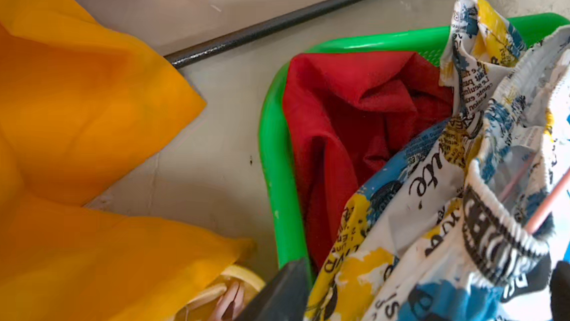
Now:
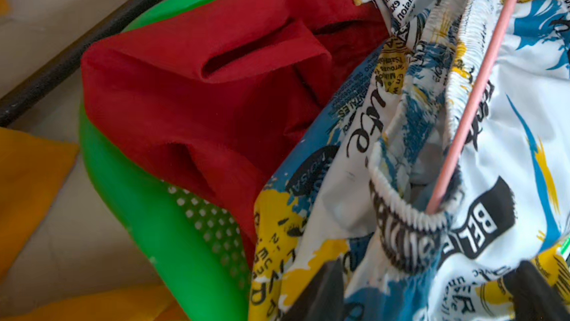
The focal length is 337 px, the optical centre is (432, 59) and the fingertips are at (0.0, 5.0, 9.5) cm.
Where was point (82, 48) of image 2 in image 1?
[241, 36]
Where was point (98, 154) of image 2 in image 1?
[269, 125]
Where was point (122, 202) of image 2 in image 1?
[268, 164]
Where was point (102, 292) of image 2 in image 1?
[188, 225]
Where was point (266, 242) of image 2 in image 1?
[349, 231]
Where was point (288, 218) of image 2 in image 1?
[362, 221]
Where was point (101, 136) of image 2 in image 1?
[280, 114]
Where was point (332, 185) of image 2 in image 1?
[395, 210]
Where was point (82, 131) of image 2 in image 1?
[266, 105]
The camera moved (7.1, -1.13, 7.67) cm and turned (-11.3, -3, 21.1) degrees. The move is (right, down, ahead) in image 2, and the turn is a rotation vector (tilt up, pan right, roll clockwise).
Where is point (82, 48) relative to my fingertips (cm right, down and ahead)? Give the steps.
In image 1: (241, 36)
Lens distortion: small
Corrected for the turn = (241, 36) rotated by (11.3, 3, -21.1) degrees = (254, 38)
Parallax in x = 254 - 82 = 172 px
Pixels from centre = 254 - 432 = -178 px
Depth = (focal length * move right - pixels from centre * move ahead) / parallax = (337 * 7.1 - (-178) * 7.67) / 172 = (2392.7 - (-1365.26)) / 172 = 3757.96 / 172 = 21.8 cm
Right of the camera = (x - centre x) * depth / focal length = (82 - 432) * 21.8 / 337 = -22.6 cm
Down from the camera = (y - centre y) * depth / focal length = (48 - 59) * 21.8 / 337 = -0.7 cm
Offset = (right, down, depth) - fingertips = (-22.6, -0.7, 21.8) - (0.0, 5.0, 9.5) = (-22.6, -5.7, 12.3) cm
Is that point where the fingertips would close? no
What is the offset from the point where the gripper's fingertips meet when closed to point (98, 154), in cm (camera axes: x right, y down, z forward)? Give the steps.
In image 1: (269, 125)
Lens distortion: small
Corrected for the turn = (269, 125) rotated by (11.3, 3, -21.1) degrees = (316, 106)
Parallax in x = 316 - 98 = 218 px
Pixels from centre = 316 - 432 = -116 px
Depth = (focal length * move right - pixels from centre * move ahead) / parallax = (337 * 7.1 - (-116) * 7.67) / 218 = (2392.7 - (-889.72)) / 218 = 3282.42 / 218 = 15.1 cm
Right of the camera ≈ -15.0 cm
Down from the camera ≈ 4.0 cm
Offset = (right, down, depth) - fingertips = (-15.0, 4.0, 15.1) - (0.0, 5.0, 9.5) = (-15.0, -1.0, 5.6) cm
Is that point where the fingertips would close? no
